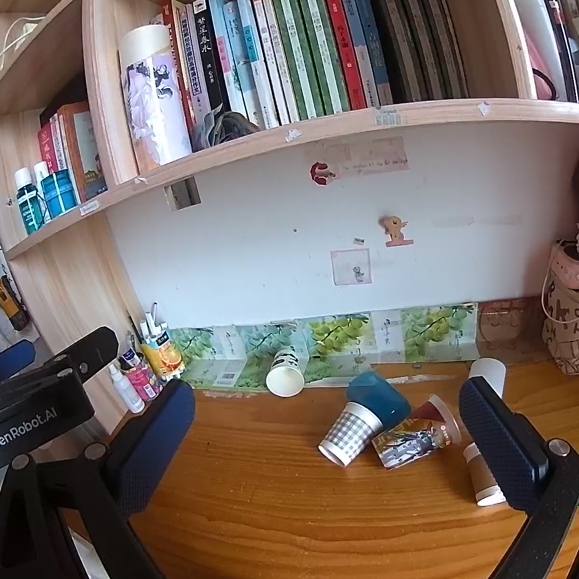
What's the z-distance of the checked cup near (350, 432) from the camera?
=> Estimated at 43.5cm.
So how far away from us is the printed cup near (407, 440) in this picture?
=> 39.3cm or so.
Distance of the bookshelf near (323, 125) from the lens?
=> I'd say 21.5cm.
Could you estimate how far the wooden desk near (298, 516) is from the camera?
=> Roughly 36.8cm.
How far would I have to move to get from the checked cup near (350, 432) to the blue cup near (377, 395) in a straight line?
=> About 8.2cm apart.
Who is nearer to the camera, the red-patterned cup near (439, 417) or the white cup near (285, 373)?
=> It looks like the red-patterned cup is nearer.
